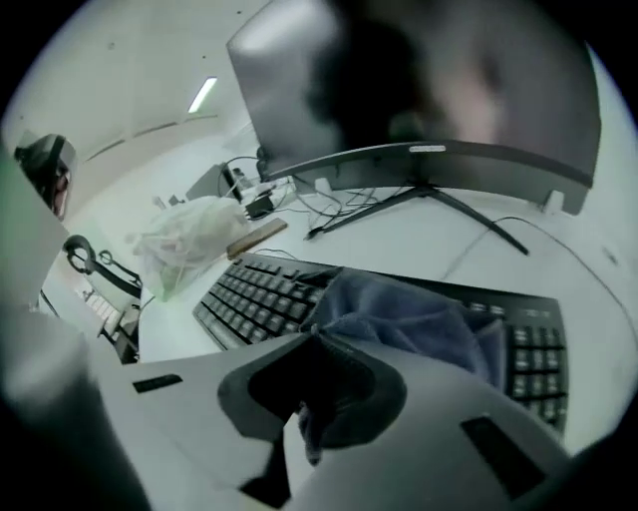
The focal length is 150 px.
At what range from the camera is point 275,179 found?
1.014 ft

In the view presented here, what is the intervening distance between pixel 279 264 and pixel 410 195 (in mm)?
257

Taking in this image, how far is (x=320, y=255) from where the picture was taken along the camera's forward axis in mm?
221

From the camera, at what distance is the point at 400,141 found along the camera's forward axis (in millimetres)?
160

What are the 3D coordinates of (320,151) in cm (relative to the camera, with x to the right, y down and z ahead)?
(0.1, -18.3, 22.6)

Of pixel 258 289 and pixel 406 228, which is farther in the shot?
pixel 406 228

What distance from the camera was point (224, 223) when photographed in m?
0.33

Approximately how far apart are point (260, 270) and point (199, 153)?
15.159 ft

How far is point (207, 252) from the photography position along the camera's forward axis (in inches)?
12.00

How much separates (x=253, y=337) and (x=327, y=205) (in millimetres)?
326

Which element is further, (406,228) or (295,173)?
(295,173)

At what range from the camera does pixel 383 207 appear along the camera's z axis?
0.26 metres

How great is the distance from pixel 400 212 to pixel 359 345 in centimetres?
23.6

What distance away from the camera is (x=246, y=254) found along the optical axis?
0.796 feet

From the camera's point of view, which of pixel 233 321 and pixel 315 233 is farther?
pixel 315 233

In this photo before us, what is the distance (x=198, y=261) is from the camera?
0.29 m

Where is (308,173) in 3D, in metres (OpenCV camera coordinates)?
(-0.032, -0.242, 0.394)
